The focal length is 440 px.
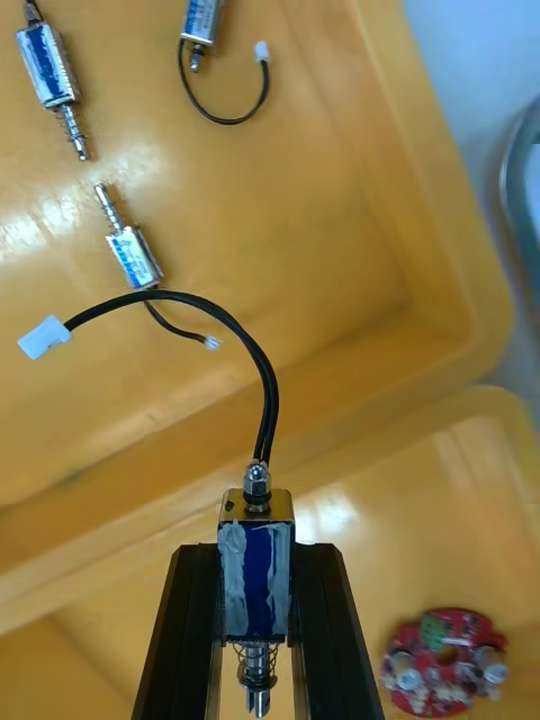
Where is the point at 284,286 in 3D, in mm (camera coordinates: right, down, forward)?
(13, -33, 236)

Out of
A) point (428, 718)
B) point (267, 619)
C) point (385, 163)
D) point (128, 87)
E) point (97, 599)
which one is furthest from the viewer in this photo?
point (428, 718)

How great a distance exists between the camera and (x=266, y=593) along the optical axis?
0.090m

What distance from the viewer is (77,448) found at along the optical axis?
0.865 ft

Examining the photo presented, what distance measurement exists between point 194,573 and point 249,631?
1.7 cm

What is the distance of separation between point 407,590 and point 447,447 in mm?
114

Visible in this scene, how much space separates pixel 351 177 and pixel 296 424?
0.124m

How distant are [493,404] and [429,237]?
77 mm

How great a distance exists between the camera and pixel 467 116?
0.698 feet

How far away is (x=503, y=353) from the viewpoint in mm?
180

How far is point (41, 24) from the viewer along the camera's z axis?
18.3 centimetres

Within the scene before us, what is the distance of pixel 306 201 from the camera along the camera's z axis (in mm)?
222

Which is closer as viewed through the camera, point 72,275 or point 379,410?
point 379,410

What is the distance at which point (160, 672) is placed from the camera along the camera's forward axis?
0.223 feet

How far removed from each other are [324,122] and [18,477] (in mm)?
266

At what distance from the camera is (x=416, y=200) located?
0.549 feet

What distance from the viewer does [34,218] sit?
22.0cm

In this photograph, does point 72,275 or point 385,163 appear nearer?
point 385,163

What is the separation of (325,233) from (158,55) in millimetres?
113

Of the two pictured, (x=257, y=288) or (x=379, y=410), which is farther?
(x=257, y=288)

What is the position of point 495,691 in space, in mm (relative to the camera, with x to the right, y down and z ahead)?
(173, 250, 319)

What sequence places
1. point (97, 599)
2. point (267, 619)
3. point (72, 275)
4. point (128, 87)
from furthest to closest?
point (97, 599), point (72, 275), point (128, 87), point (267, 619)

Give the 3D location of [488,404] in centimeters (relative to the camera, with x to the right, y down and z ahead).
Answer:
(9.8, 2.4, 18.8)
